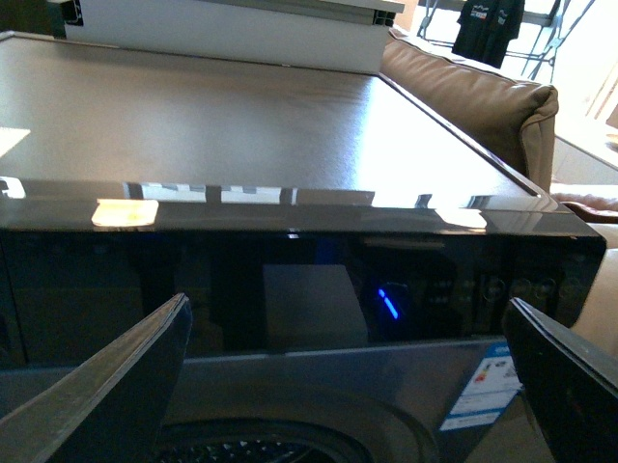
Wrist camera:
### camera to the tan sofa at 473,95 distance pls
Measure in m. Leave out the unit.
0.667

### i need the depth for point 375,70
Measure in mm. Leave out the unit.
697

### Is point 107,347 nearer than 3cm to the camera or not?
Nope.

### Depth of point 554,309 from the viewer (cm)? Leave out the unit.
28.5

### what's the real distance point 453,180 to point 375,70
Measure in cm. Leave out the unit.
44.8

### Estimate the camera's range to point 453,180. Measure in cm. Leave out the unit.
32.7

